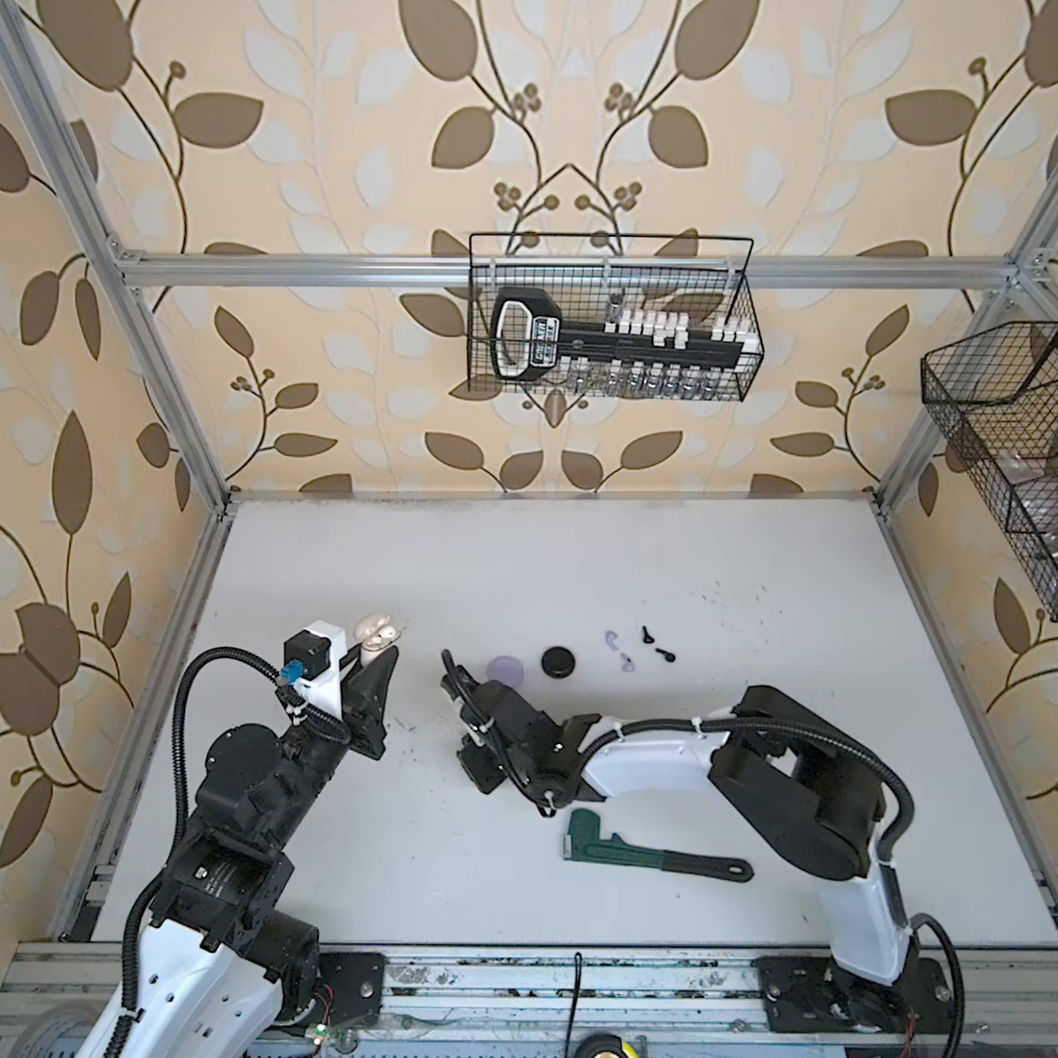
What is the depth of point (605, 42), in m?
0.756
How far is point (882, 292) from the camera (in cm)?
97.7
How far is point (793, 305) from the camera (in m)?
0.987
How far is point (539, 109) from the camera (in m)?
0.802
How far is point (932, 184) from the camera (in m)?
0.863
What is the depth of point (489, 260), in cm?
91.8
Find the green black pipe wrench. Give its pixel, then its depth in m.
(583, 842), 0.841 m
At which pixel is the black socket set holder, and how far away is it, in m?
(532, 337), 0.851 m
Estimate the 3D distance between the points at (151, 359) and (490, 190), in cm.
55.0
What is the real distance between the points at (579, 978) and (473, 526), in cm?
70.1
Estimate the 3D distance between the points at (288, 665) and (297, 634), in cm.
2.8
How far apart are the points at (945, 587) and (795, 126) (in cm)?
73.0
